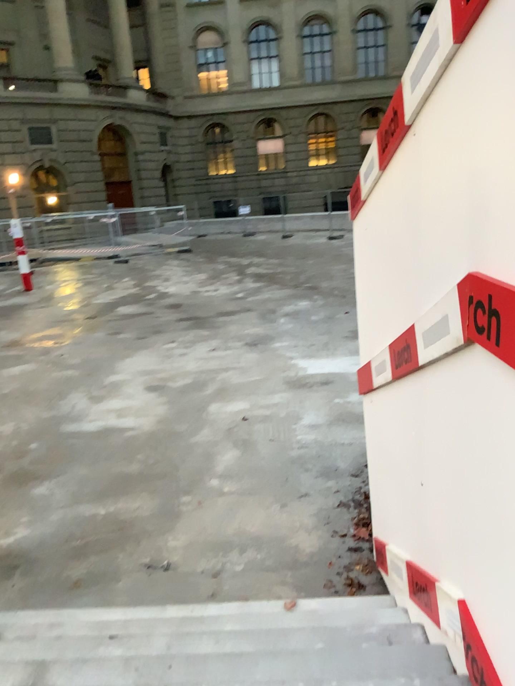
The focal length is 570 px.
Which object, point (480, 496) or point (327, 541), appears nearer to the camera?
point (480, 496)

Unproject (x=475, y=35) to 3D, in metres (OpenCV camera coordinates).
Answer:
(0.45, -0.62, 1.18)

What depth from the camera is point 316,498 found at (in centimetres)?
401

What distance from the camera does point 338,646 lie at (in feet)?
6.68

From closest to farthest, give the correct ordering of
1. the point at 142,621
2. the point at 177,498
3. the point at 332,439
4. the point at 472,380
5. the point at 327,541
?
the point at 472,380 → the point at 142,621 → the point at 327,541 → the point at 177,498 → the point at 332,439

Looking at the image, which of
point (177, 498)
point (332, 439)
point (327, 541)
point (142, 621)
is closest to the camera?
point (142, 621)

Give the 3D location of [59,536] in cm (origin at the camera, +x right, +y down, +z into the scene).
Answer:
(-132, 134, 381)

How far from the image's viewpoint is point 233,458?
183 inches

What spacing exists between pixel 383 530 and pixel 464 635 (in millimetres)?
1381

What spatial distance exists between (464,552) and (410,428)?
622 millimetres

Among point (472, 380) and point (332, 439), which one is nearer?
point (472, 380)

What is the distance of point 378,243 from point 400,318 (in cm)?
33

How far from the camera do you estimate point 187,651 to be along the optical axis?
2.04 m

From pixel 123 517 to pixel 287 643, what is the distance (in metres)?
2.16

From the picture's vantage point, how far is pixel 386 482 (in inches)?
110

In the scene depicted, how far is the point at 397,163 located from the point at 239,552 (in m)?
2.50

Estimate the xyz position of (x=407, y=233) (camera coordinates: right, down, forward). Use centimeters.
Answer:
(50, -34, 187)

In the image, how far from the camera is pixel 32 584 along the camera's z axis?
3363 mm

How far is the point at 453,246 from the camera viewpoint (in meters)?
1.42

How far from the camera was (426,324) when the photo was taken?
175 centimetres

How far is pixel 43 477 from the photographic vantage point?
4527mm

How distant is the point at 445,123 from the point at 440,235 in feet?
0.94

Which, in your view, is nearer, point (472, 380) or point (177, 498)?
point (472, 380)
